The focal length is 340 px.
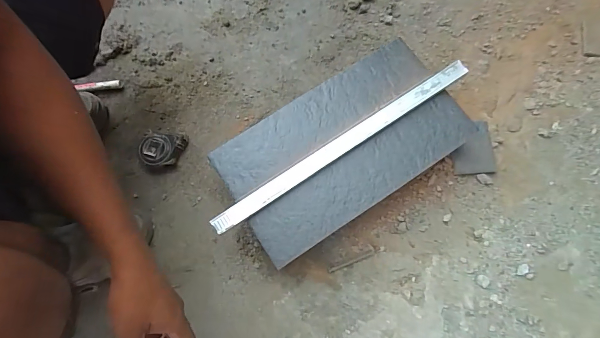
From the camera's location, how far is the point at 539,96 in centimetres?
68.6

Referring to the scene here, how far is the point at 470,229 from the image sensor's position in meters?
0.602

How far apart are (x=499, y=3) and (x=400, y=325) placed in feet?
2.265

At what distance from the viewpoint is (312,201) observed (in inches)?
21.49

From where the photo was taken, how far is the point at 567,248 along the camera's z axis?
1.862 feet

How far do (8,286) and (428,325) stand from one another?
1.793 feet

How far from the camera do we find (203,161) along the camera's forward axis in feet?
2.133

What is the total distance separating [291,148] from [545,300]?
474 millimetres

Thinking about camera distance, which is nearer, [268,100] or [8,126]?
[8,126]

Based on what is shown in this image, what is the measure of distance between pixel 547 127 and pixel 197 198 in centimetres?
67.6

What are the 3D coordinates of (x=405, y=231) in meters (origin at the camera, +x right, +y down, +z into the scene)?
(0.185, 0.110, 0.609)

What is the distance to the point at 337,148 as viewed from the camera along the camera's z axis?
1.813 feet

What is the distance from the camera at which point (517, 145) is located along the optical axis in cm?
65.0

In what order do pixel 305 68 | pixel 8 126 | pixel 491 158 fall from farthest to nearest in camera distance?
pixel 305 68, pixel 491 158, pixel 8 126

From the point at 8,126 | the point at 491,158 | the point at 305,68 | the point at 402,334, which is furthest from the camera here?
the point at 305,68

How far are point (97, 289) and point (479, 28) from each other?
891 mm

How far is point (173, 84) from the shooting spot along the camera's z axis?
699 mm

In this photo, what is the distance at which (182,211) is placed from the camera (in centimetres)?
62.9

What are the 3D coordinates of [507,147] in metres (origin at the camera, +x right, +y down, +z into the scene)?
(0.385, -0.039, 0.644)

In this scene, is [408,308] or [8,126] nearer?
[8,126]

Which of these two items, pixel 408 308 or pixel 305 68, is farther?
pixel 305 68

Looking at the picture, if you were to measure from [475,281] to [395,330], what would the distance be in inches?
6.10

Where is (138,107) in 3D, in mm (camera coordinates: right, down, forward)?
(-325, -125, 690)
